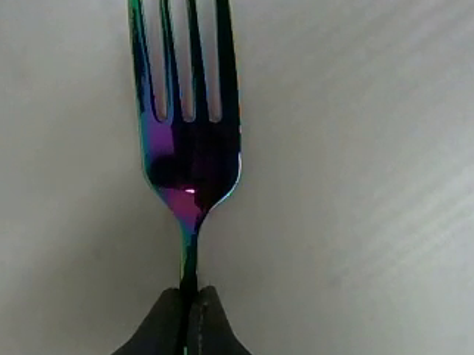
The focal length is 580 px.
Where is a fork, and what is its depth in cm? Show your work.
Pixel: (190, 153)
Edge pixels: (140, 122), (239, 112)
Size in pixels = √((239 - 140)² + (122 - 112)²) = 100 px
Real size ≈ 2.3 cm
Distance from the camera = focal length · real size / size in pixels = 580 · 2.3 / 100 = 13.3 cm
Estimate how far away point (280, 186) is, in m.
0.149
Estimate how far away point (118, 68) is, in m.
0.139
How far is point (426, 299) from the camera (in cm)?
16.1
